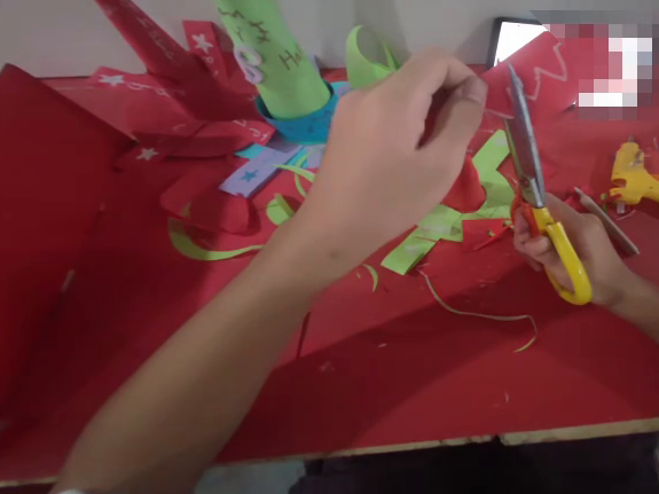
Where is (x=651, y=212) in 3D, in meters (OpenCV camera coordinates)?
(0.330, -0.036, 0.300)

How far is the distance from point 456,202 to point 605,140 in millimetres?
229

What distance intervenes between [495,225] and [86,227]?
0.435 meters

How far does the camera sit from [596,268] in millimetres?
231

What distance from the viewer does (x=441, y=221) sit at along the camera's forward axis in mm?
364

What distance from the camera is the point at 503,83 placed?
0.155m

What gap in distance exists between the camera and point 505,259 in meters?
0.335

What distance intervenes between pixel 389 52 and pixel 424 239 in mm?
343

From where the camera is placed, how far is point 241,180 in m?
0.460

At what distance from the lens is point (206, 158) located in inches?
19.09

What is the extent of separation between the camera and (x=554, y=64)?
0.461 feet

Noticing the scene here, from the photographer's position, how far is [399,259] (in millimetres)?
364

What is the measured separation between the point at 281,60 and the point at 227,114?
0.621ft

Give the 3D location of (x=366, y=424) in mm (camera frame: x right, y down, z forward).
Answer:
(35, 181, 336)

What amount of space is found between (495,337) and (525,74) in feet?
0.938

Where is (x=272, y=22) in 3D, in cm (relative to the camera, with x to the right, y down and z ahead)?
(-5.2, -24.6, 29.5)

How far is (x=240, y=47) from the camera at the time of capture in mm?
321
